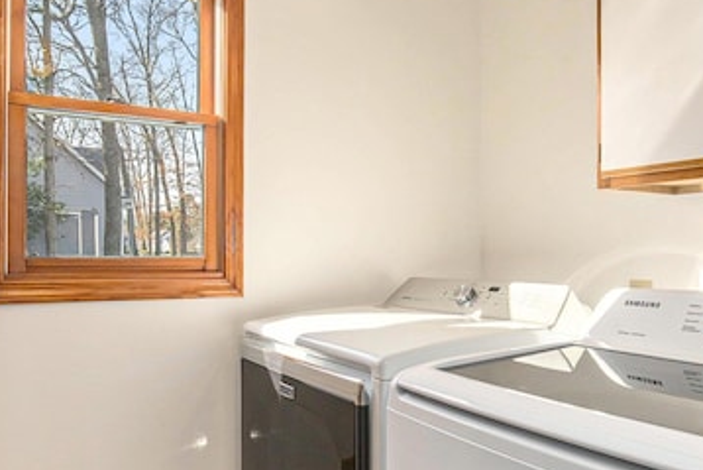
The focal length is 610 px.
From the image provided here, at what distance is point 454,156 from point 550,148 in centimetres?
37

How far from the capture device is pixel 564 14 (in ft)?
7.06

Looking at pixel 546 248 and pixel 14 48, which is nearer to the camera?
pixel 14 48

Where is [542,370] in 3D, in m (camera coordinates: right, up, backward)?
(0.37, -0.26, -1.19)

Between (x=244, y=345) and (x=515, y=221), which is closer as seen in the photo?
(x=244, y=345)

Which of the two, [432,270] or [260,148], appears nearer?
[260,148]

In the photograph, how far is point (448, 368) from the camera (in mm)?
1212

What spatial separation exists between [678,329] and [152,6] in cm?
170

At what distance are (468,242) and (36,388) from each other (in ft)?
5.24

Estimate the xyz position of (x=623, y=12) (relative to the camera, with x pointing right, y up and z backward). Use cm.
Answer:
(66, 54, -157)

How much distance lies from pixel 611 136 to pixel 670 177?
191 mm

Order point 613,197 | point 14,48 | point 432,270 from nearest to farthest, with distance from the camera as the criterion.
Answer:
point 14,48 < point 613,197 < point 432,270

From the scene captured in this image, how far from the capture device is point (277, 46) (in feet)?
6.58

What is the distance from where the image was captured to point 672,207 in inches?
71.4

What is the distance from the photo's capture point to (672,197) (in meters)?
1.82

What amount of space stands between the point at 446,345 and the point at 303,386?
0.39 meters

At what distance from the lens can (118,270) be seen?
5.88 ft

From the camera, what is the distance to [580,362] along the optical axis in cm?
126

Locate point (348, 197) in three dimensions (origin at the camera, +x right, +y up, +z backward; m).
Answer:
(-0.01, 0.12, -2.13)

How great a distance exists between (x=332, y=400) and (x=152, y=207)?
90 centimetres

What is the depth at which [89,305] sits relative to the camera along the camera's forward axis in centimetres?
168

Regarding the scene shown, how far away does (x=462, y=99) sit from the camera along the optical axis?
2449 mm

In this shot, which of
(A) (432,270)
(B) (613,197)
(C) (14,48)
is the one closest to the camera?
(C) (14,48)
